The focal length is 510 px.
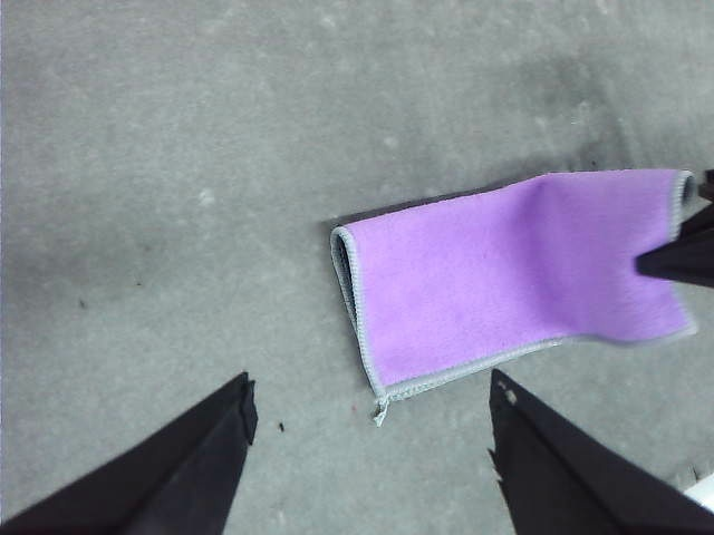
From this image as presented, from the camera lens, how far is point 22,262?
0.261 metres

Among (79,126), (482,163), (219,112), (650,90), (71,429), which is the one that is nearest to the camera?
(71,429)

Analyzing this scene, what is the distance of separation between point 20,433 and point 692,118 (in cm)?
54.8

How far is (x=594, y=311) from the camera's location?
1.043 feet

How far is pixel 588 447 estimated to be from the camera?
3.56 inches

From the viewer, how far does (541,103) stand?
39.7cm

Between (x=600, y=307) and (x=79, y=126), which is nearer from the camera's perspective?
(x=79, y=126)

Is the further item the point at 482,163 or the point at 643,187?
the point at 482,163

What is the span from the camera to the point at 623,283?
289 millimetres

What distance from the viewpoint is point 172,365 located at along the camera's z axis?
27.7 cm

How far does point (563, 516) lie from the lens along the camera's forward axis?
86mm

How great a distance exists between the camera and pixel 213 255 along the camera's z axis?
294mm

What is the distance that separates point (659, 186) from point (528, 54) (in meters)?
0.187

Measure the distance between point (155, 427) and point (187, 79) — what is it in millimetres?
200

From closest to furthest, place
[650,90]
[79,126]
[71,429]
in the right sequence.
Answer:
[71,429] → [79,126] → [650,90]

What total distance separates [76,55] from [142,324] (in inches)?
6.15

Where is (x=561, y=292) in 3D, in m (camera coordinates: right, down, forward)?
(0.128, 0.017, 0.341)

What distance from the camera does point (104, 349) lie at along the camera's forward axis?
10.52 inches

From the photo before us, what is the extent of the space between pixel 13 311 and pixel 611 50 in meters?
0.471

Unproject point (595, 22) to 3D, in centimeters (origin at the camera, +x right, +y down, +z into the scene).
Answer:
(19.0, -20.7, 43.2)

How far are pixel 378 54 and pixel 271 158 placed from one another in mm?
112

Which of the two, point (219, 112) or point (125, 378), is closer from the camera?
point (125, 378)

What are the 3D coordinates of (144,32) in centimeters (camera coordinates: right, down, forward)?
(-13.4, -13.8, 30.1)
